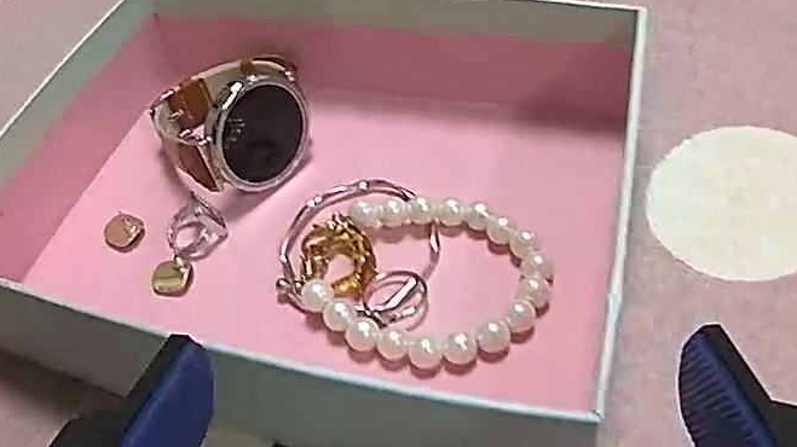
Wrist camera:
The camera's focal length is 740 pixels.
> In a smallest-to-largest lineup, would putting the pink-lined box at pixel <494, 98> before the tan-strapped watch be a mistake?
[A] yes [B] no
A
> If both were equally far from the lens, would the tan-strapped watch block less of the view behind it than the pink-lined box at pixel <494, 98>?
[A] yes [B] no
A
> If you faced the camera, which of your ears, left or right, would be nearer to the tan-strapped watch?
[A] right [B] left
A
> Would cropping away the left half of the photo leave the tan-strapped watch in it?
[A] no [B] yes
A
